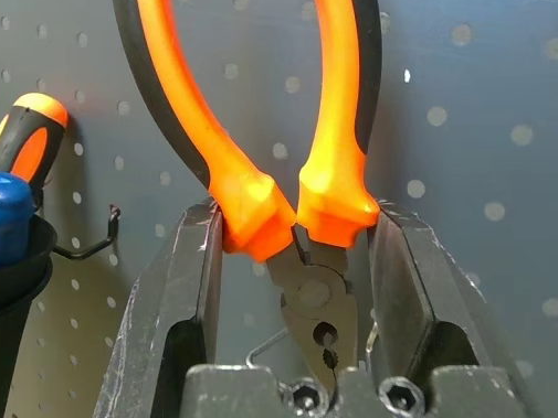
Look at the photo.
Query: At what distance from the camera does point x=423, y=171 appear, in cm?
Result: I'd say 14.3 centimeters.
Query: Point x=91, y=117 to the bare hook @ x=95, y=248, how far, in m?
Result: Straight line: 0.059 meters.
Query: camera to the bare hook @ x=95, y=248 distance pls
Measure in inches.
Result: I'd say 7.7 inches.
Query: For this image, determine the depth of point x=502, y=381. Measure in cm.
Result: Roughly 6.5 centimeters from the viewpoint.
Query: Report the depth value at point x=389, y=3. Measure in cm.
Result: 13.4 centimeters, roughly.
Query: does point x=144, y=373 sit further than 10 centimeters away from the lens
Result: No
